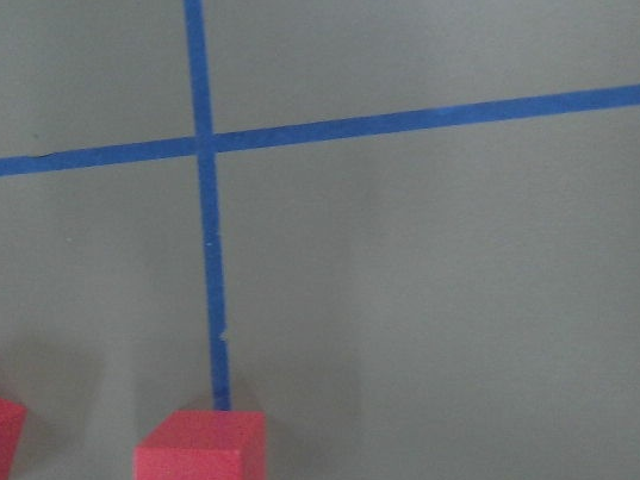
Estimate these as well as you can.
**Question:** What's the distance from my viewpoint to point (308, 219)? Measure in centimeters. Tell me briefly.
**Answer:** Somewhere near 30.0 cm.

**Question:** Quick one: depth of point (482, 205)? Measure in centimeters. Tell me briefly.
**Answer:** Looks like 29.0 cm.

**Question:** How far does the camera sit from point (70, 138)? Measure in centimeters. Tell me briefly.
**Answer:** 31.3 cm, roughly.

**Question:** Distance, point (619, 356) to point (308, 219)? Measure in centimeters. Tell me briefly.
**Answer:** roughly 17.7 cm

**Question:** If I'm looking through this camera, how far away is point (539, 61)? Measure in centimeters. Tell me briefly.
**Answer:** Depth: 28.4 cm.

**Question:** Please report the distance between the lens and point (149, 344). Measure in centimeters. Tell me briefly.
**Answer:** Around 31.4 cm.

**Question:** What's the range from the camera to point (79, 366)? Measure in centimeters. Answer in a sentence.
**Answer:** Point (79, 366) sits about 32.0 cm away.

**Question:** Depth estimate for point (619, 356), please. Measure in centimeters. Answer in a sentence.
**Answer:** The depth is 28.8 cm.

